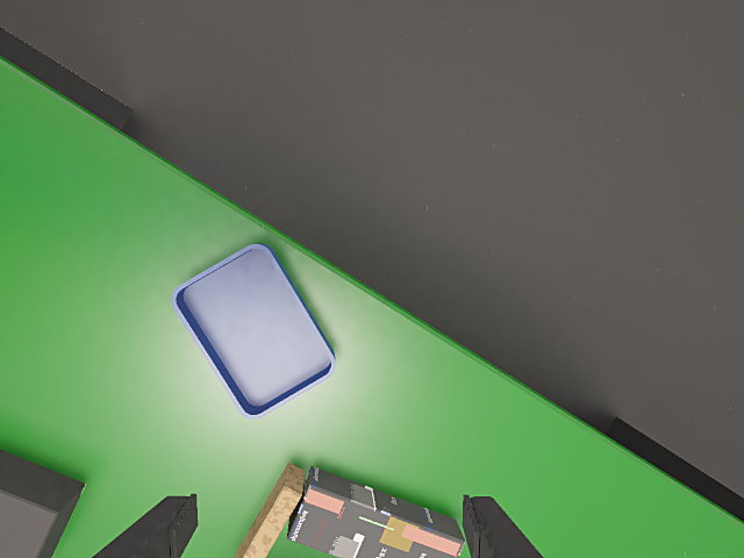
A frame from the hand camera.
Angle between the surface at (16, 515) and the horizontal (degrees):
0
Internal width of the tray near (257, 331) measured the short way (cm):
5
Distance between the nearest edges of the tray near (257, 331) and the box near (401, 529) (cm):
4
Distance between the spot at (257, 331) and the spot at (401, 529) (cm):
12
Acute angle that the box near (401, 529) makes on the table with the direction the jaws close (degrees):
23
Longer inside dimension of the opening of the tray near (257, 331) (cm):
7
